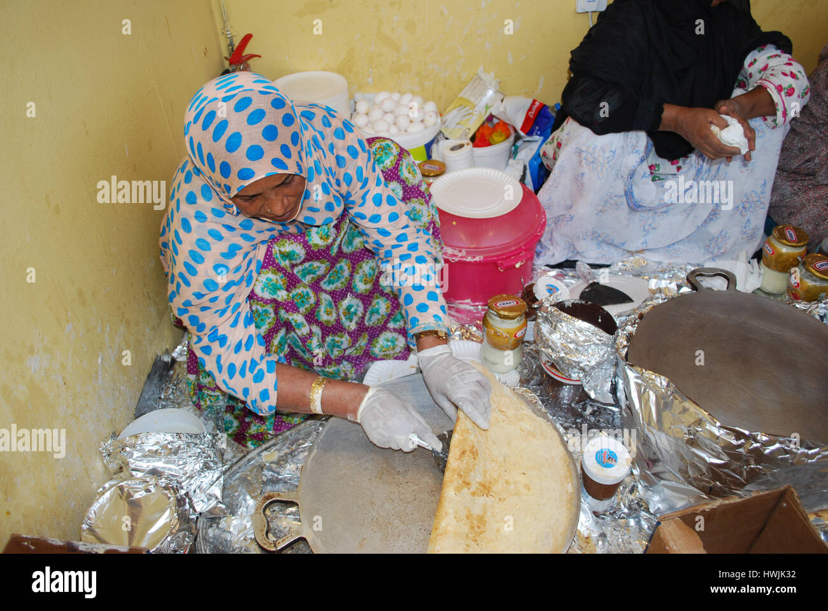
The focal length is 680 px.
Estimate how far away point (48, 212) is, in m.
1.215
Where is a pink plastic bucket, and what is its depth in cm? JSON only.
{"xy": [491, 252], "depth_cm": 174.8}
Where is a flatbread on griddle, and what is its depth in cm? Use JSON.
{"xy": [506, 484], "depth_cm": 122.2}
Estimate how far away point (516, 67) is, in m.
2.368
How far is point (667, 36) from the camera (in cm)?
190.4
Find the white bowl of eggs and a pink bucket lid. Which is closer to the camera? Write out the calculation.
White bowl of eggs: at (397, 118), depth ≈ 231.1 cm
Pink bucket lid: at (493, 231), depth ≈ 176.3 cm
Depths: 176.3 < 231.1
Closer to the camera: pink bucket lid
